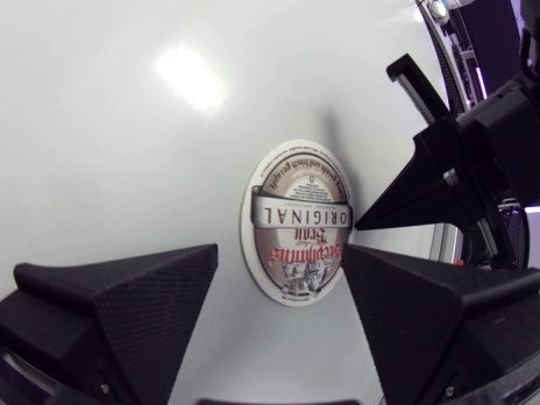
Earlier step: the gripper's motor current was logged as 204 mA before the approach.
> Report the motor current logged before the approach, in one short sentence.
The logged motor current was 204 mA.
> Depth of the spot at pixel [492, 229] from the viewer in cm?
13.6
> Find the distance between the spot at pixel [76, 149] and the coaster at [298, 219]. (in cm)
11.6
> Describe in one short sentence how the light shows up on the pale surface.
A bright glare spot reflects off the glossy surface toward the upper left.
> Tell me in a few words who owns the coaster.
Can't tell from the photo.
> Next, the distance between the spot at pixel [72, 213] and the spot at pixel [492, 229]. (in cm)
23.5
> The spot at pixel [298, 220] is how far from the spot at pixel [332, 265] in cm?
4.5
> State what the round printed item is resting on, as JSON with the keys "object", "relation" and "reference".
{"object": "round printed coaster", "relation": "on", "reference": "white surface"}
